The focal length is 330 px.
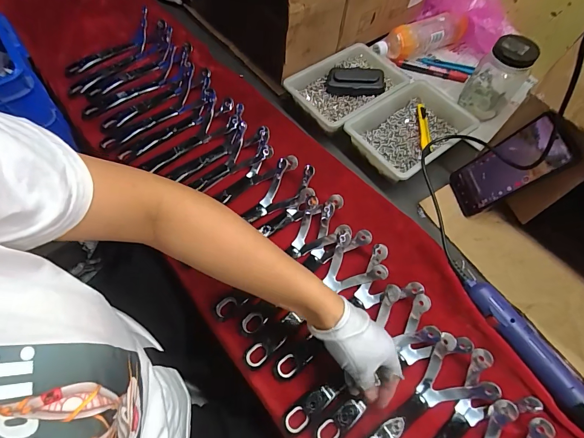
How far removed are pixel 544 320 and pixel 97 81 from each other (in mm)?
876

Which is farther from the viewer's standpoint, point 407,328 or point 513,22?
point 513,22

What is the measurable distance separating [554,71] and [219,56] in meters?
0.61

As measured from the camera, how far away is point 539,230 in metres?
0.60

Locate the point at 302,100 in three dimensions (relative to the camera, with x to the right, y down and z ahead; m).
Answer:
(0.020, -0.216, 0.605)

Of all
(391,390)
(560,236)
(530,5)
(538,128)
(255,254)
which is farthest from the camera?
(530,5)

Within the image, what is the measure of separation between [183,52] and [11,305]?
0.61 m

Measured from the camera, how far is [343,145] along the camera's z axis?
0.61 meters

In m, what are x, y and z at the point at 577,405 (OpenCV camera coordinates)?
(0.339, 0.222, 0.394)

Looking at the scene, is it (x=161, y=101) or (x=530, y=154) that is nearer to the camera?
(x=530, y=154)

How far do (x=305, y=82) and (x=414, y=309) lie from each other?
449 millimetres

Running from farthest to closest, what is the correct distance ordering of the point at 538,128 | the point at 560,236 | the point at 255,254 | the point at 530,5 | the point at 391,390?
the point at 530,5, the point at 560,236, the point at 538,128, the point at 391,390, the point at 255,254

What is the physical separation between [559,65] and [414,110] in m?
0.25

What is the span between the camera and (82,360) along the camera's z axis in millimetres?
228

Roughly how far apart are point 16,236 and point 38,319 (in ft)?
0.20

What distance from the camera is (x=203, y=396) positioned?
1.822 feet

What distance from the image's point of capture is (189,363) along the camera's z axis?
595 mm

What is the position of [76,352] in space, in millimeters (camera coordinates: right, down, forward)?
(-147, 90, 225)

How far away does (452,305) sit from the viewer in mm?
463

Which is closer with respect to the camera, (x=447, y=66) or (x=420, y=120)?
(x=420, y=120)

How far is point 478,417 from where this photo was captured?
0.41 m

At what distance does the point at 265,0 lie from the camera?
71.9 cm

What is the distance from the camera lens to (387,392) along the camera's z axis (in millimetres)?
382
